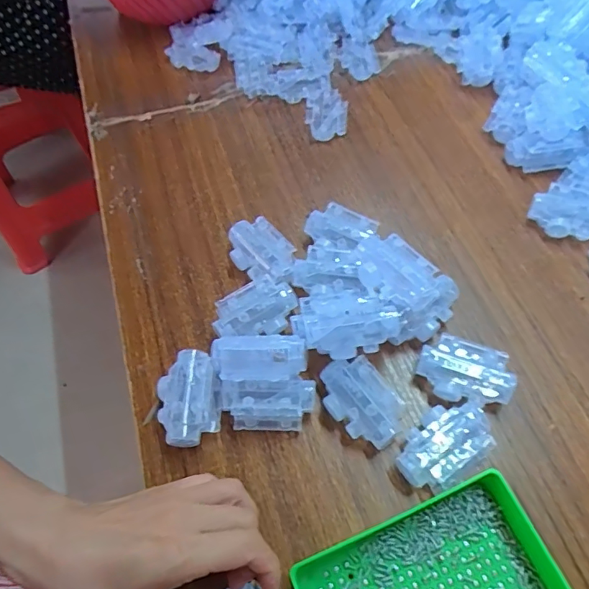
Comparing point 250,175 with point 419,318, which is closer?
point 419,318

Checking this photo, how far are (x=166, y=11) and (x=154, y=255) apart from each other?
1.117 ft

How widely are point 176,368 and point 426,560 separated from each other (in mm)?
217

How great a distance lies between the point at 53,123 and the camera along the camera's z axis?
104.7cm

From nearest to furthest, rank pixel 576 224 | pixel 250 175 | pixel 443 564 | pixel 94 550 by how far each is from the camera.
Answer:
pixel 94 550 → pixel 443 564 → pixel 576 224 → pixel 250 175

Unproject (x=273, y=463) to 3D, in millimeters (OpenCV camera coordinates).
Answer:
(-16, 124, 357)

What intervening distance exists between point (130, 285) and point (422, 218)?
0.280 m

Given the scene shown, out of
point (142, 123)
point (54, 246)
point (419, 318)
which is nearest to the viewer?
point (419, 318)

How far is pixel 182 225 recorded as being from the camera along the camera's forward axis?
0.462 metres

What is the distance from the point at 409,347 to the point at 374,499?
0.400ft

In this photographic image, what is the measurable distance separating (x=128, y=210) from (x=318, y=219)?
7.47 inches

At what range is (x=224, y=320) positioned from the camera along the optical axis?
1.279ft

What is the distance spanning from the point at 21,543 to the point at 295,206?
343 millimetres

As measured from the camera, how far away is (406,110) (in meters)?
0.526

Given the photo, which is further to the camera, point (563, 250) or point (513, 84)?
point (513, 84)

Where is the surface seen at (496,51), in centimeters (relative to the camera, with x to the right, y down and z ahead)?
(22.0, -26.5, 52.7)

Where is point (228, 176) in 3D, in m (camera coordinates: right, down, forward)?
(-0.067, -0.119, 0.491)

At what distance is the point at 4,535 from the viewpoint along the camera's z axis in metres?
0.271

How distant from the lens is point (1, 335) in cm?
109.9

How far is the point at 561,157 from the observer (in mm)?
474

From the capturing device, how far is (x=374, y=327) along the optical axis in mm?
369

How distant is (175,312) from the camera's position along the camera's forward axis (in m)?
0.420

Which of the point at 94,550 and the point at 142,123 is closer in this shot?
the point at 94,550
